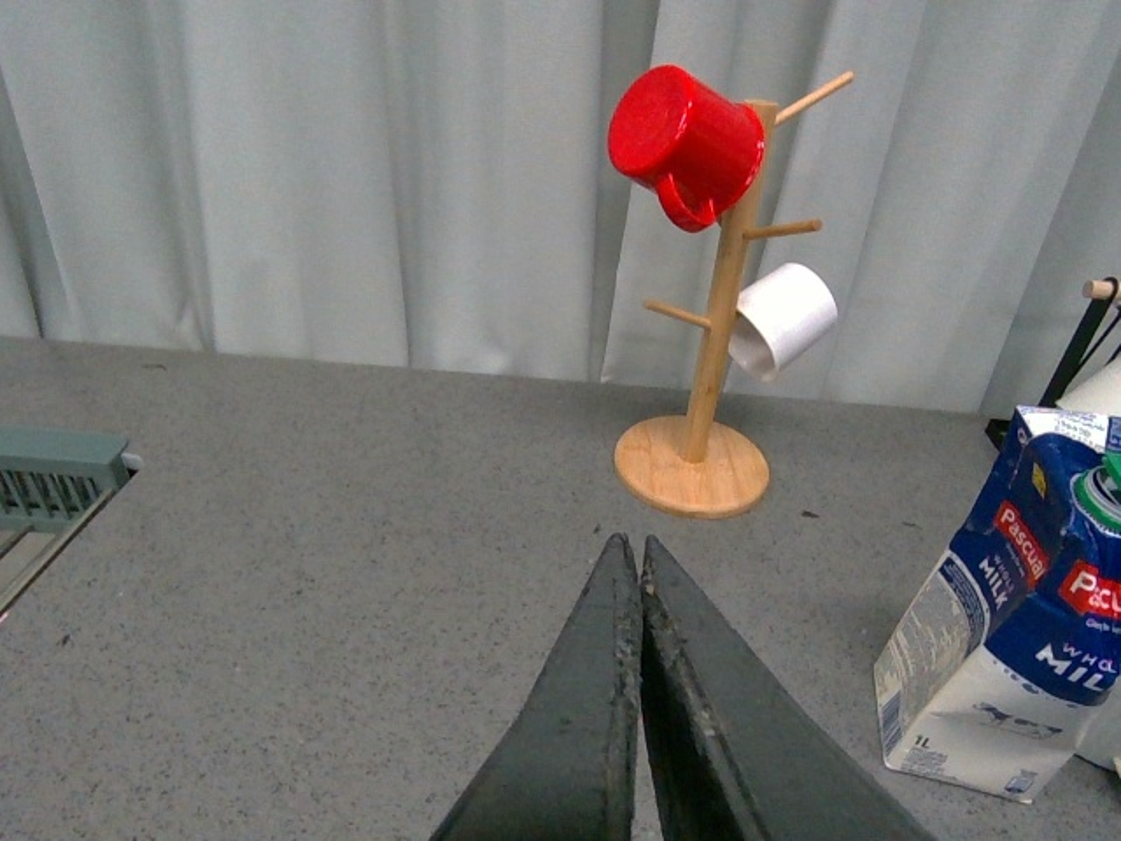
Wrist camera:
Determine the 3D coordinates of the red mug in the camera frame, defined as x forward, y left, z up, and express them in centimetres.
[38.8, -7.1, 16.2]
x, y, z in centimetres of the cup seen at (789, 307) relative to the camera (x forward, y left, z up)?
[50.8, -16.7, 9.0]
